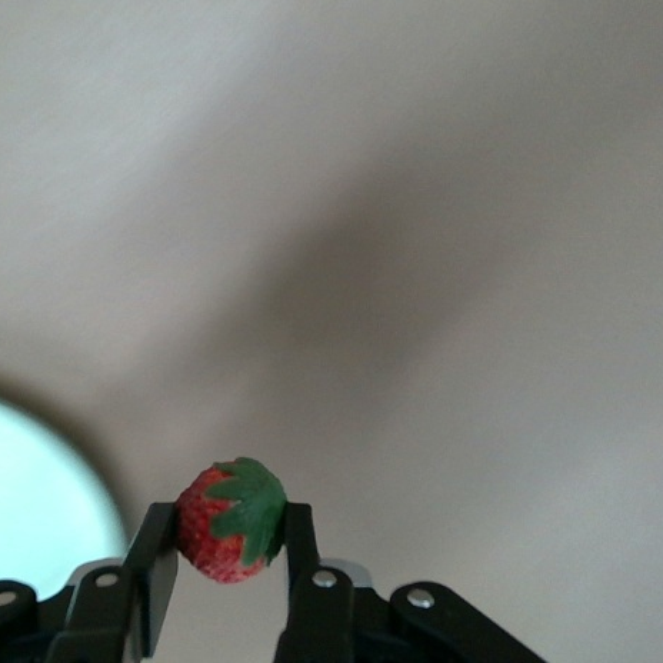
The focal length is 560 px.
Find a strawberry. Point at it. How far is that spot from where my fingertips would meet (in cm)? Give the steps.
Where the fingertips would meet: pixel (228, 535), depth ≈ 16.4 cm
Strawberry: pixel (232, 509), depth ≈ 14.3 cm
Ahead = object depth − fingertip depth = 14.3 − 16.4 = -2.1 cm
Right of the fingertips ≈ 0.2 cm
Down from the fingertips ≈ -1.5 cm
Total distance = √(ahead² + right² + down²) = √((-2.1)² + 0.2² + (-1.5)²) = 2.6 cm
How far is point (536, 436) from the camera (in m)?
0.30
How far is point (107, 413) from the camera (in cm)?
27.9
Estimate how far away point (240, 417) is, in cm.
28.4
